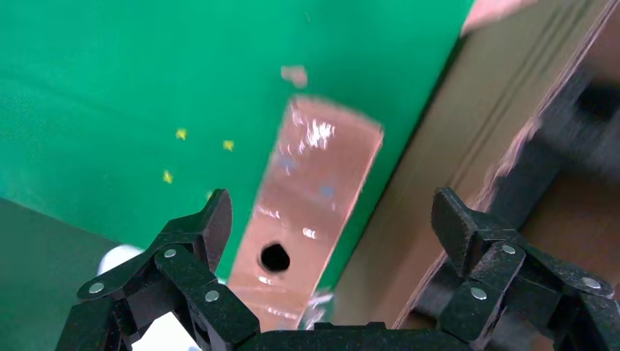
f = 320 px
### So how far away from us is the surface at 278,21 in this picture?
33.2 cm, roughly.

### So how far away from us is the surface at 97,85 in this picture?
36.4 cm, roughly.

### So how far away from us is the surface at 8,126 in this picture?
38.6 cm, roughly.

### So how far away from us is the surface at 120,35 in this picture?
34.4 cm, roughly.

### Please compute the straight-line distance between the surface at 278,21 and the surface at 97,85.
22.3 cm

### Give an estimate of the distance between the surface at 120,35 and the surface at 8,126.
That's roughly 19.1 cm.

